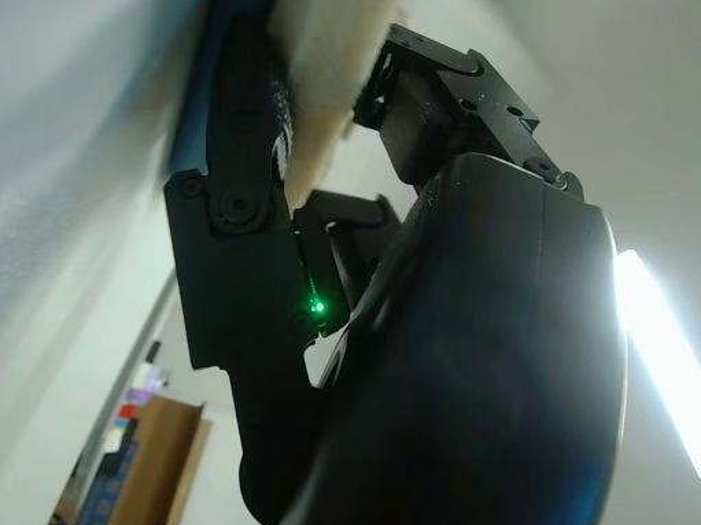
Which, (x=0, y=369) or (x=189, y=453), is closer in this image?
(x=0, y=369)

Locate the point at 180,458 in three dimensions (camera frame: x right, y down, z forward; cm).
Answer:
(-105.4, 121.4, 255.3)

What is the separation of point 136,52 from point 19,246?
0.04 meters

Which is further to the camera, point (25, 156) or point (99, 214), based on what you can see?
point (99, 214)

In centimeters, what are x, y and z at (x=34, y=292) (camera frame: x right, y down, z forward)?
(-7.0, 0.7, 8.9)

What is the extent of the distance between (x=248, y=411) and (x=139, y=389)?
1409 millimetres

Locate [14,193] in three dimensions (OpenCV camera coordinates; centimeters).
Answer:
(-5.1, -1.0, 6.0)

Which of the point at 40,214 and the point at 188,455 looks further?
the point at 188,455

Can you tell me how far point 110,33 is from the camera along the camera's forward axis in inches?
2.48

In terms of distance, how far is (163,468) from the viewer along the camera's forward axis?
2469mm

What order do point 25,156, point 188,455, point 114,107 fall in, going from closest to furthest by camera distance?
point 25,156, point 114,107, point 188,455

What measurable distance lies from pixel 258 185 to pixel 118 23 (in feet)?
0.11

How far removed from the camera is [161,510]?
239.0cm

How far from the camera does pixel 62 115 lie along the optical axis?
2.44 inches

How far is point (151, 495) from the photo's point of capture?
2.37 meters

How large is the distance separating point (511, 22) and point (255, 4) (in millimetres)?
5139

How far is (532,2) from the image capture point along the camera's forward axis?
417.1 centimetres

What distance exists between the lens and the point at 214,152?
0.08 m

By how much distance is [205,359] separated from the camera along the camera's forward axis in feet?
0.24

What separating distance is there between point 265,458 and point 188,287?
0.106 ft

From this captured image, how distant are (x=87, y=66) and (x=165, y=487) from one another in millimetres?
2943

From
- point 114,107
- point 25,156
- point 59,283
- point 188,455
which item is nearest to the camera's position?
point 25,156

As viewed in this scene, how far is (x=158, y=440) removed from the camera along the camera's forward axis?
249.4 centimetres
